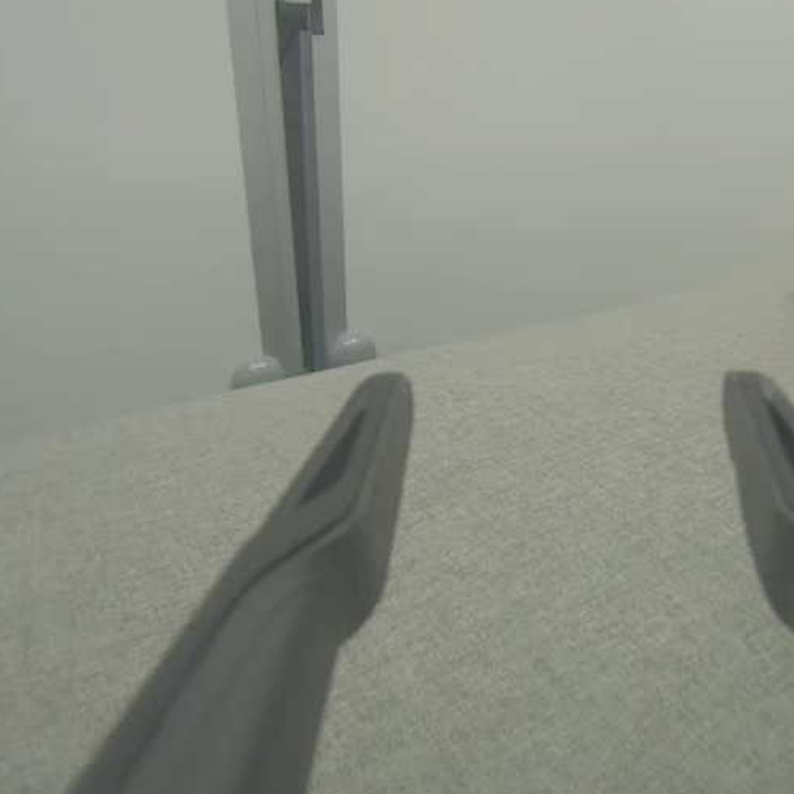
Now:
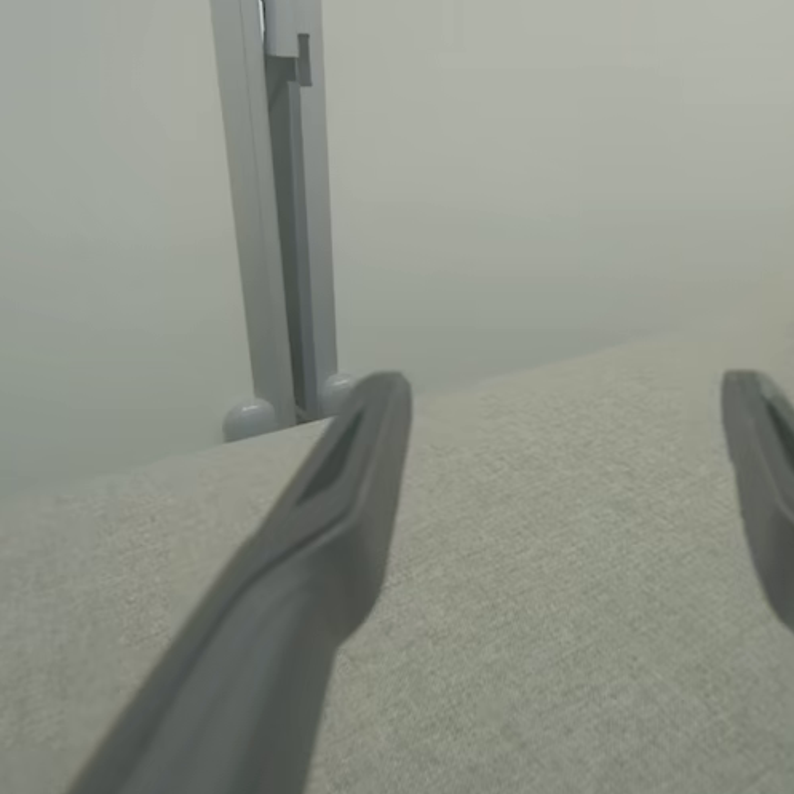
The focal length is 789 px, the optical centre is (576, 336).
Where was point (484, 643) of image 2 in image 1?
[512, 579]
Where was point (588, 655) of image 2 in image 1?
[621, 594]
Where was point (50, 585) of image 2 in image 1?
[57, 518]
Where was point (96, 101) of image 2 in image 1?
[103, 44]
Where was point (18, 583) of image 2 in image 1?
[23, 516]
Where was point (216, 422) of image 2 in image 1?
[223, 376]
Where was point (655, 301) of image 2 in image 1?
[668, 268]
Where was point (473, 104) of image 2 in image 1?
[488, 60]
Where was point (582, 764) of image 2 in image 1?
[619, 700]
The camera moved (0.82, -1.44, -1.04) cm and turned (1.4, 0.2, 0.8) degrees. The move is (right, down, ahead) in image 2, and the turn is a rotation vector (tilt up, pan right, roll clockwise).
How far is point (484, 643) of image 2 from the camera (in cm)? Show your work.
Match in image 1: (512, 579)
Lens distortion: small
With the camera's turn undone = (512, 579) rotated by (-1.4, -0.2, -0.8) degrees = (512, 601)
Shift in y = 601 - 643 = -42 px
Pixels from centre = 601 - 336 = 265 px
Depth = (focal length * move down - pixels from centre * move ahead) / shift = (789 * (-1.44) - 265 * (-1.04)) / (-42) = (-1136.16 - (-275.6)) / (-42) = -860.56 / (-42) = 20.5 cm
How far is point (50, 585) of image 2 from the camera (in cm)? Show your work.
Match in image 1: (57, 518)
Lens distortion: too large to triangulate
Depth by eye: about 22.6 cm
